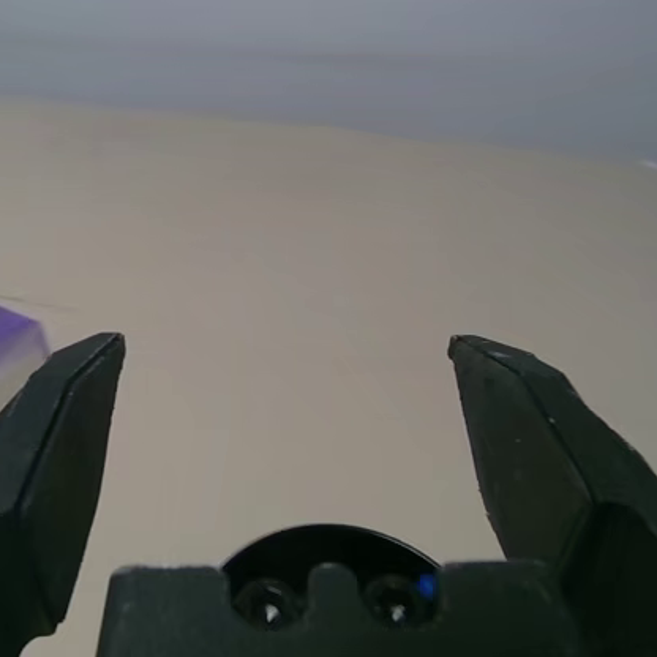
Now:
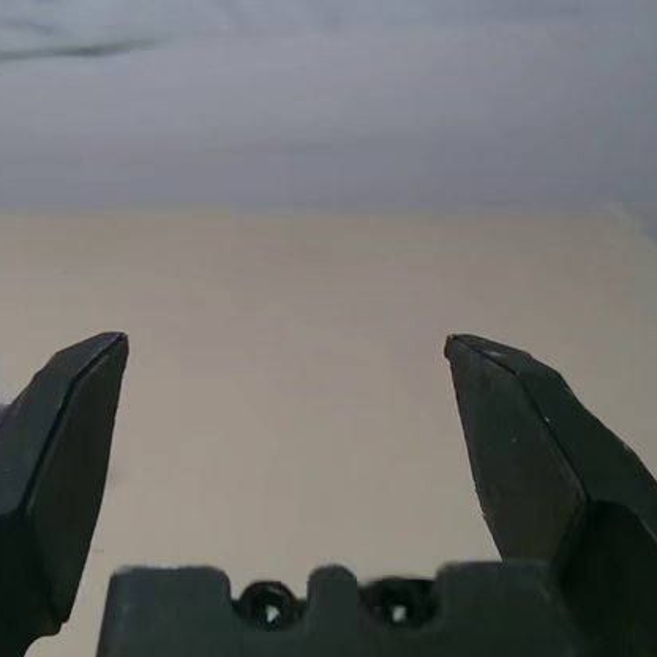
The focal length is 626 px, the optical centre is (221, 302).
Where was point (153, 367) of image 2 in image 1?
[143, 277]
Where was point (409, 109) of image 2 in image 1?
[452, 33]
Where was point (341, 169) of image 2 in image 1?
[370, 91]
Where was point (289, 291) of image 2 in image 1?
[295, 214]
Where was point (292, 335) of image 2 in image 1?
[290, 260]
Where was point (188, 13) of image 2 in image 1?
out of view
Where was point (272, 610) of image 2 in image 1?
on the gripper
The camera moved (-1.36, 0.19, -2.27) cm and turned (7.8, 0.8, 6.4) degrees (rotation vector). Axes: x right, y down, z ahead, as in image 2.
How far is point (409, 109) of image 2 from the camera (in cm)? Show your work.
In image 1: (452, 33)
Lens distortion: small
Corrected for the turn = (452, 33) rotated by (-7.8, -0.8, -6.4) degrees = (406, 108)
Parallax in x = 406 - 409 = -3 px, too small to triangulate
Depth ≈ 129.2 cm
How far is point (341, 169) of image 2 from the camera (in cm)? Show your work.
In image 1: (370, 91)
Lens distortion: small
Corrected for the turn = (370, 91) rotated by (-7.8, -0.8, -6.4) degrees = (337, 169)
Parallax in x = 337 - 341 = -4 px, too small to triangulate
Depth ≈ 136.9 cm
